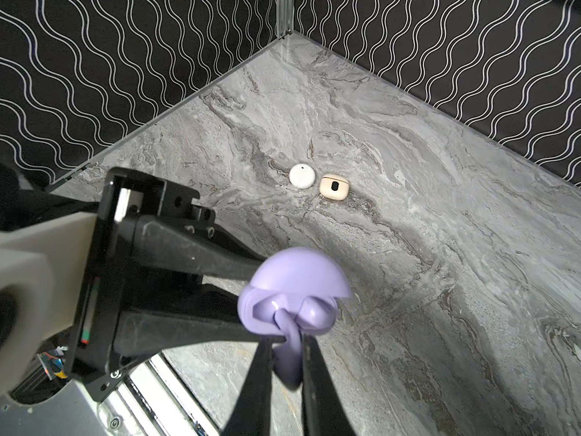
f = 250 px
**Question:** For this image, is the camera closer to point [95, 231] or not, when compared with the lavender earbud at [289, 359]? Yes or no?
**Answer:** no

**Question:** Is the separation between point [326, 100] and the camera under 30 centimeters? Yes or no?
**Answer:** no

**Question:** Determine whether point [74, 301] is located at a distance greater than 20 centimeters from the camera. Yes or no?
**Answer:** no

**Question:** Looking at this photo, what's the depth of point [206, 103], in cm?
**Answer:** 55.6 centimeters

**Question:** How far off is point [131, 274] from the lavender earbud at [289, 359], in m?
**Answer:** 0.084 meters

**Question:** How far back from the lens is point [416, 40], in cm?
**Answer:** 55.9 centimeters

